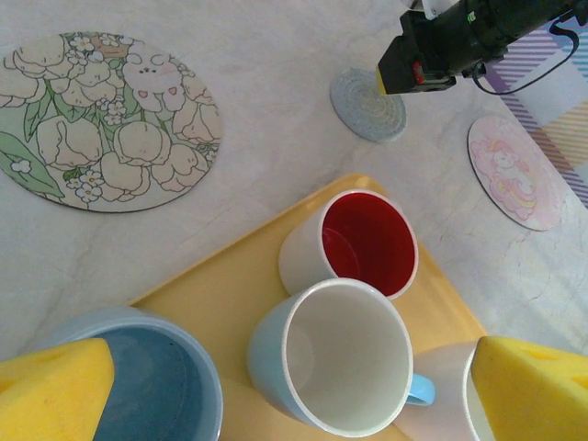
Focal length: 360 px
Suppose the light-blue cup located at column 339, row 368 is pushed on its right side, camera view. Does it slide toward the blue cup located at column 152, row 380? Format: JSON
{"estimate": "yes"}
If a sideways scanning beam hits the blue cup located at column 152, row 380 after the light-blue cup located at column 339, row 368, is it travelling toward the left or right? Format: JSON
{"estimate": "left"}
